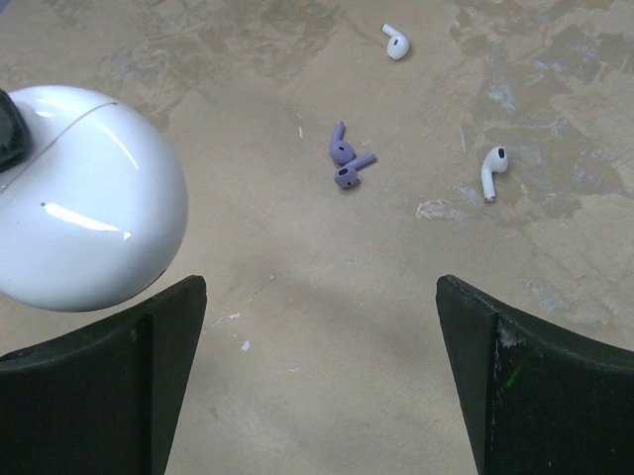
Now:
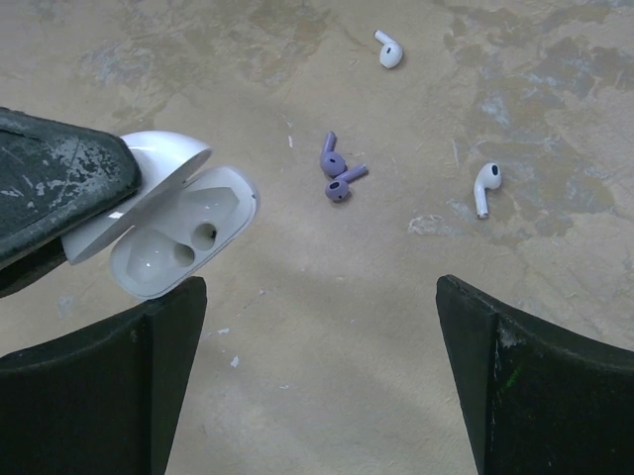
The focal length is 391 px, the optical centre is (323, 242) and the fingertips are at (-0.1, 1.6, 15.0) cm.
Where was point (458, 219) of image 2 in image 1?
[465, 203]
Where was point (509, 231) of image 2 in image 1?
[517, 213]
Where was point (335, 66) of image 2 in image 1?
[344, 60]
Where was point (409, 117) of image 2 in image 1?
[417, 106]
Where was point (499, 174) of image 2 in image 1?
[506, 157]
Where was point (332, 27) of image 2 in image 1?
[341, 22]
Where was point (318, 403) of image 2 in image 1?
[327, 385]
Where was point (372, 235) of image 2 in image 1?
[381, 220]
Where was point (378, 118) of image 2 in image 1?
[386, 107]
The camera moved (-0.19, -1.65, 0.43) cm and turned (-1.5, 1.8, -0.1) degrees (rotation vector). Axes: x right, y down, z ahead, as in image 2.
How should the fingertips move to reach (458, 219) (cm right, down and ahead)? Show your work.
Same point in image 1: (465, 203)
Lens distortion: small
Without the rotation = (465, 203) rotated by (1.5, -1.8, 0.1) degrees = (452, 193)
Shift in y = 193 - 219 = -26 px
Pixels from centre = 193 - 242 = -49 px
Depth = (focal length × move down - pixels from centre × move ahead) / shift = (391 × (-1.65) - (-49) × 0.43) / (-26) = (-645.15 - (-21.07)) / (-26) = -624.08 / (-26) = 24.0 cm
Right of the camera = (x - centre x) × depth / focal length = (458 - 323) × 24.0 / 391 = 8.3 cm
Down from the camera = (y - centre y) × depth / focal length = (219 - 242) × 24.0 / 391 = -1.4 cm
Offset = (right, down, depth) - fingertips = (8.3, -1.4, 24.0) - (-0.1, 1.6, 15.0) = (8.4, -3.0, 9.0) cm
Would closing now pinch that exact spot? no
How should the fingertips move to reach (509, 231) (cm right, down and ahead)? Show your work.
Same point in image 1: (517, 213)
Lens distortion: small
Without the rotation = (517, 213) rotated by (1.5, -1.8, 0.1) degrees = (502, 204)
Shift in y = 204 - 231 = -27 px
Pixels from centre = 204 - 242 = -38 px
Depth = (focal length × move down - pixels from centre × move ahead) / shift = (391 × (-1.65) - (-38) × 0.43) / (-27) = (-645.15 - (-16.34)) / (-27) = -628.81 / (-27) = 23.3 cm
Right of the camera = (x - centre x) × depth / focal length = (509 - 323) × 23.3 / 391 = 11.1 cm
Down from the camera = (y - centre y) × depth / focal length = (231 - 242) × 23.3 / 391 = -0.7 cm
Offset = (right, down, depth) - fingertips = (11.1, -0.7, 23.3) - (-0.1, 1.6, 15.0) = (11.2, -2.3, 8.3) cm
Would closing now pinch that exact spot? no
